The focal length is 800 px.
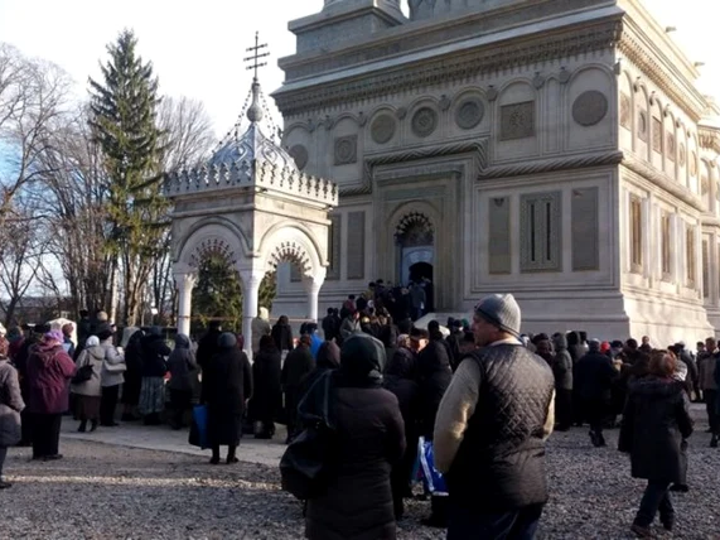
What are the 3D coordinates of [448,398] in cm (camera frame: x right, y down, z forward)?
(42, 61, 379)

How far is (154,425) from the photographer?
1366cm

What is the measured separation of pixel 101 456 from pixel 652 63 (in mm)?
21400

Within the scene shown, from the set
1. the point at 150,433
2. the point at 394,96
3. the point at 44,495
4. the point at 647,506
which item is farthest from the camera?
the point at 394,96

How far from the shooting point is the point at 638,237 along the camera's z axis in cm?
2387

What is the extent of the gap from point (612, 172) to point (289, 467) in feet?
67.0

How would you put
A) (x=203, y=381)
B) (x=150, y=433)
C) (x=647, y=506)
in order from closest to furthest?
(x=647, y=506), (x=203, y=381), (x=150, y=433)

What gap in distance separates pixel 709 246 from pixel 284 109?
62.0ft

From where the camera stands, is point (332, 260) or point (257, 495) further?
point (332, 260)

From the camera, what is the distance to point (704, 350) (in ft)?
60.7

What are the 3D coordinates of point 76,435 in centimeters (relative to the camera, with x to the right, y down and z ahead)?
(-436, 255, 1216)

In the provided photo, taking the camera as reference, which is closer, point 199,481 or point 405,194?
point 199,481

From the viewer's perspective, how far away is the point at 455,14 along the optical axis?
2586 centimetres

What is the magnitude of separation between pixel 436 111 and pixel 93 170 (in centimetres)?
1739

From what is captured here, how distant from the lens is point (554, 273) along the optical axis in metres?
23.5

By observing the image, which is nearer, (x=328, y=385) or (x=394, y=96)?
(x=328, y=385)

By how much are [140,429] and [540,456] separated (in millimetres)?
10459

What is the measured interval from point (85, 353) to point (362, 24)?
64.3ft

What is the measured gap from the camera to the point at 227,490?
8359 mm

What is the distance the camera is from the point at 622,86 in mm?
23315

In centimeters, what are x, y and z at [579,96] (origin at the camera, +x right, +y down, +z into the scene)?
(643, -508, 2350)

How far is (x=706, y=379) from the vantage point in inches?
585

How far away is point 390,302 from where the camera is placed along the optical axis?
69.9 ft
